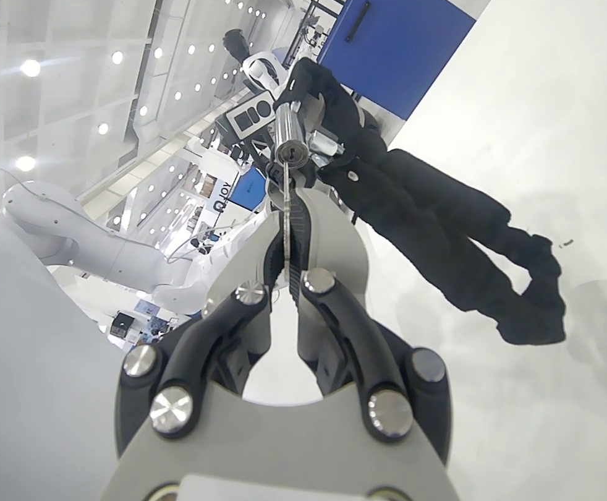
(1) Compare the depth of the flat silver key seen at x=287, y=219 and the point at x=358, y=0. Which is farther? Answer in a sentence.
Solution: Measured from the camera, the farther of the flat silver key seen at x=287, y=219 and the point at x=358, y=0 is the point at x=358, y=0.
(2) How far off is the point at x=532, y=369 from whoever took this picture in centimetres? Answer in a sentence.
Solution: Seen from the camera, the point at x=532, y=369 lies at a depth of 25.6 centimeters.
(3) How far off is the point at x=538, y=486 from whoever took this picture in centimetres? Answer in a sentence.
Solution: The depth of the point at x=538, y=486 is 21.8 centimeters.
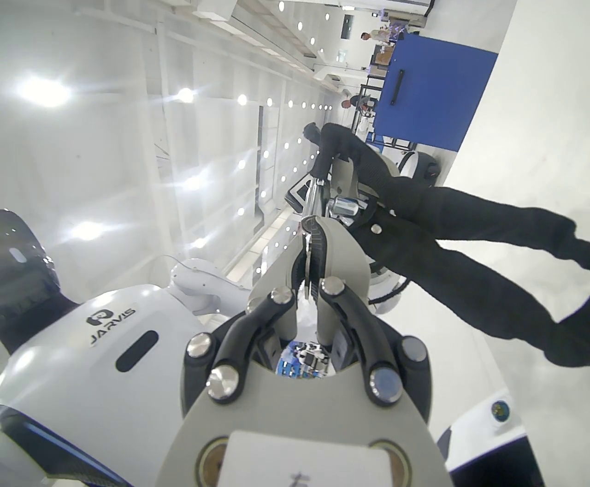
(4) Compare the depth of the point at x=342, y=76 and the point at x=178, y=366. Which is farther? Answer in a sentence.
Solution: Measured from the camera, the farther of the point at x=342, y=76 and the point at x=178, y=366 is the point at x=342, y=76.
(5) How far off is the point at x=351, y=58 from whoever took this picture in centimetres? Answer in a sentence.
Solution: Seen from the camera, the point at x=351, y=58 lies at a depth of 527.7 centimeters.
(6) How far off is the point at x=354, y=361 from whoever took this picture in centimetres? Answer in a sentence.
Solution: The depth of the point at x=354, y=361 is 7.1 centimeters.
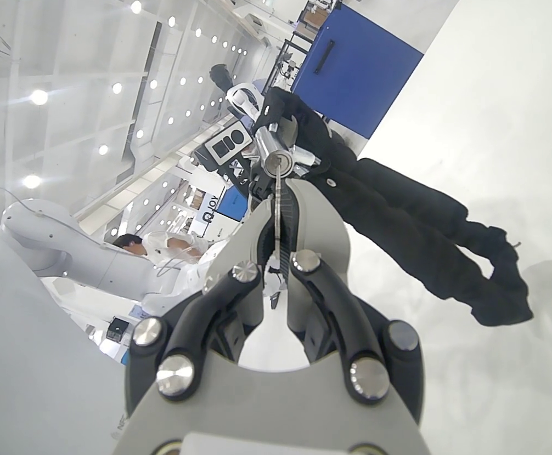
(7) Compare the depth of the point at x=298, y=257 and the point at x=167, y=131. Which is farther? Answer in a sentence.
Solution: Measured from the camera, the farther of the point at x=298, y=257 and the point at x=167, y=131 is the point at x=167, y=131.
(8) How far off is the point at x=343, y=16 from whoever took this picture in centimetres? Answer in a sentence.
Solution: Seen from the camera, the point at x=343, y=16 lies at a depth of 91.7 centimeters.
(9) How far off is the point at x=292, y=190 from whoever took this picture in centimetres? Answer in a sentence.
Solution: The depth of the point at x=292, y=190 is 11.3 centimeters.
